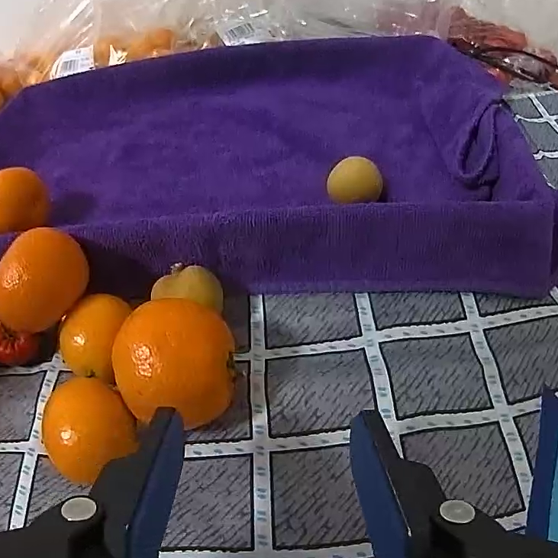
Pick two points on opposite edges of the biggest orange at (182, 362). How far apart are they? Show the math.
Actual size ≈ 3.8 cm
Edges: (111, 362), (232, 362)
Size in pixels = 232 - 111 = 121 px
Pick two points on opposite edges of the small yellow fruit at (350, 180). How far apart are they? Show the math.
Actual size ≈ 2.5 cm
Edges: (327, 180), (382, 180)
Size in pixels = 382 - 327 = 55 px
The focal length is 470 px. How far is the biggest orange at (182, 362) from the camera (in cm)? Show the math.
Depth = focal length * actual size / size in pixels = 470 * 3.8 / 121 = 14.8 cm
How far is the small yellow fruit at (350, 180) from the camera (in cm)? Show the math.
Depth = focal length * actual size / size in pixels = 470 * 2.5 / 55 = 21.4 cm
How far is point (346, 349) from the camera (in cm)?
16.9
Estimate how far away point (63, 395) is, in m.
0.14
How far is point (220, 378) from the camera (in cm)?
13.9
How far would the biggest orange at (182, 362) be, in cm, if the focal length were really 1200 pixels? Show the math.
Depth = focal length * actual size / size in pixels = 1200 * 3.8 / 121 = 37.7 cm
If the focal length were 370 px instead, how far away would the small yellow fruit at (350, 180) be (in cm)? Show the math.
Depth = focal length * actual size / size in pixels = 370 * 2.5 / 55 = 16.8 cm
